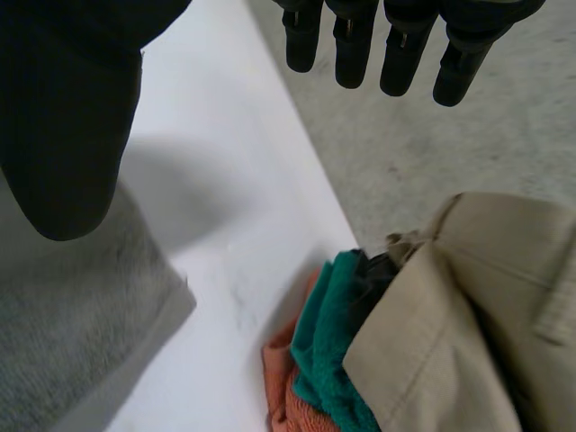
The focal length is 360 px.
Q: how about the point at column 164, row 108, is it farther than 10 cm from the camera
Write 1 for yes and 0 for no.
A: 1
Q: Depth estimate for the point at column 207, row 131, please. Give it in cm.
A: Roughly 31.7 cm.
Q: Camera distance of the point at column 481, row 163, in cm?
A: I'd estimate 53.8 cm.
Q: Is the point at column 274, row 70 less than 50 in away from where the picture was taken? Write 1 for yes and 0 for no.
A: 1
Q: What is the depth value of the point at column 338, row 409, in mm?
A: 201 mm or so.
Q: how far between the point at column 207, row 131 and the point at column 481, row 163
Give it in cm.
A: approx 42.9 cm
